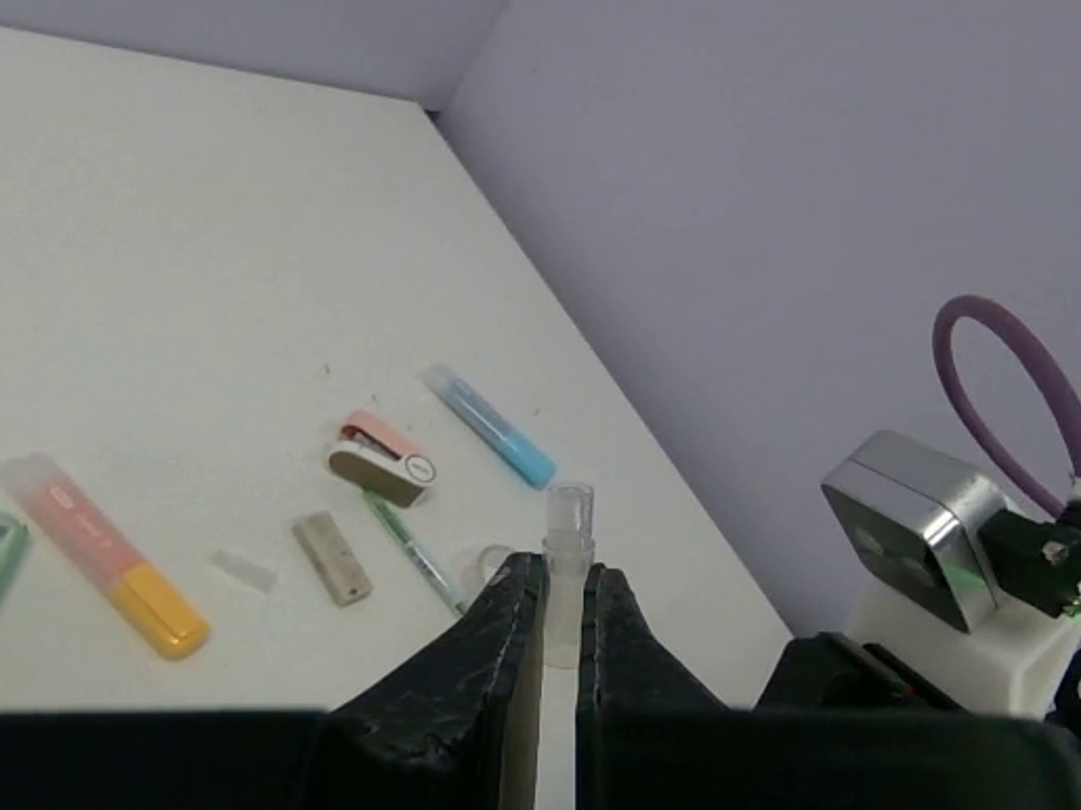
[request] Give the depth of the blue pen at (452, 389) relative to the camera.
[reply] 60.0 cm
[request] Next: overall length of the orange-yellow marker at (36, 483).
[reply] 12.5 cm
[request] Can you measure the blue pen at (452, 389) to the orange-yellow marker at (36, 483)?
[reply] 27.8 cm
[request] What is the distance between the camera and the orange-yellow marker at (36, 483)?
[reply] 38.0 cm
